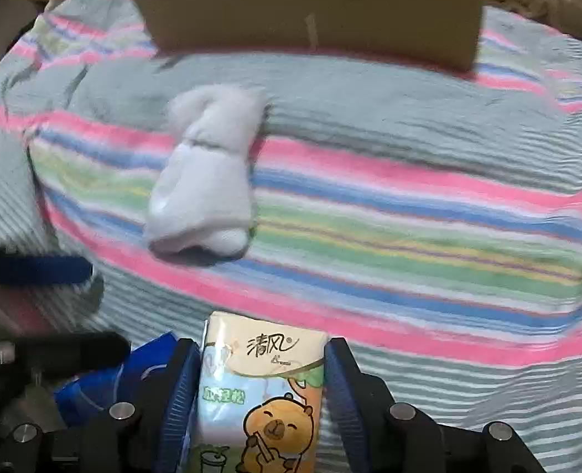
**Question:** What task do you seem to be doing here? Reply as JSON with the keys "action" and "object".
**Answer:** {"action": "grasping or holding", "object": "item with a cartoon bear on it"}

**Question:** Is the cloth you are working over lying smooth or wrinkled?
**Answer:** The cloth is wrinkled, with small ripples across it.

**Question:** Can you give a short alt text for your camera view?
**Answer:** Robot gripper over a striped cloth with scattered items

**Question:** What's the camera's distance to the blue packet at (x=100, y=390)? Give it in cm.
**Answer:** ~12.4 cm

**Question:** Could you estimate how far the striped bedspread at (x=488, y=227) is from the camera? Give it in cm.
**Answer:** ~14.3 cm

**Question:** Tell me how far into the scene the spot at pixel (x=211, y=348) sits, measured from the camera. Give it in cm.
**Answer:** ~10.8 cm

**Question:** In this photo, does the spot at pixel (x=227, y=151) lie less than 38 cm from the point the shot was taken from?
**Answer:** Yes

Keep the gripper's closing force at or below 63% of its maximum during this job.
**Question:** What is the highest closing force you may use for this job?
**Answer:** 63% of maximum

